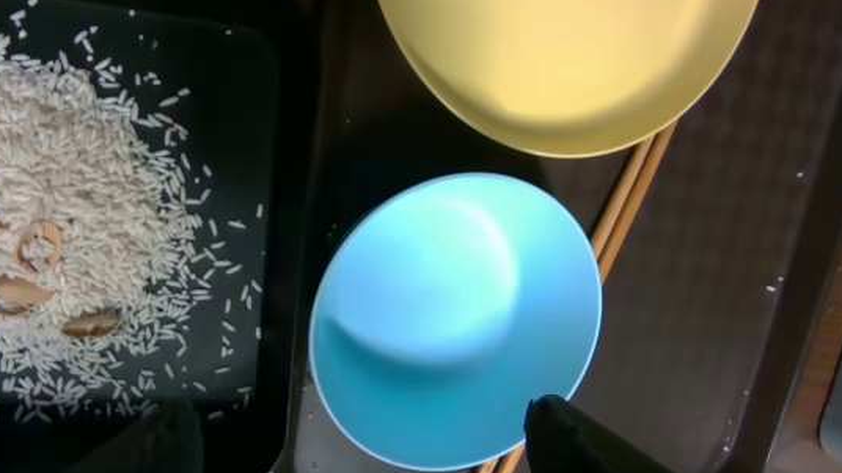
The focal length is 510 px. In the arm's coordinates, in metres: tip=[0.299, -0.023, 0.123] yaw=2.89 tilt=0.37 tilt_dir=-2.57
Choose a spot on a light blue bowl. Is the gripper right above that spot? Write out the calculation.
Light blue bowl: at (456, 315)
Where the gripper would land: (281, 268)
Offset right in the image ≈ 0.082 m
Offset up in the image ≈ -0.027 m
Image right, in the arm's axes = (cos(yaw), sin(yaw)) = (cos(2.89), sin(2.89)) = (-0.969, 0.249)
Image up, in the arm's axes = (-sin(yaw), cos(yaw)) = (-0.249, -0.969)
Move = offset right × image right + offset up × image up = 0.082 × (-0.969, 0.249) + (-0.027) × (-0.249, -0.969) = (-0.073, 0.047) m
New position = tip + move = (0.299, -0.023) + (-0.073, 0.047) = (0.226, 0.024) m
Distance to move = √((-0.073)² + 0.047²) = 0.087 m
Lined up (within 0.02 m)? 0.087 ≥ 0.02, so no
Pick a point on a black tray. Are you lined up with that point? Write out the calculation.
Black tray: at (735, 233)
Where the gripper would land: (281, 268)
Offset right in the image ≈ 0.245 m
Offset up in the image ≈ 0.008 m
Image right, in the arm's axes = (cos(yaw), sin(yaw)) = (cos(2.89), sin(2.89)) = (-0.969, 0.249)
Image up, in the arm's axes = (-sin(yaw), cos(yaw)) = (-0.249, -0.969)
Move = offset right × image right + offset up × image up = 0.245 × (-0.969, 0.249) + 0.008 × (-0.249, -0.969) = (-0.239, 0.053) m
New position = tip + move = (0.299, -0.023) + (-0.239, 0.053) = (0.060, 0.030) m
Distance to move = √((-0.239)² + 0.053²) = 0.245 m
Lined up (within 0.02 m)? 0.245 ≥ 0.02, so no
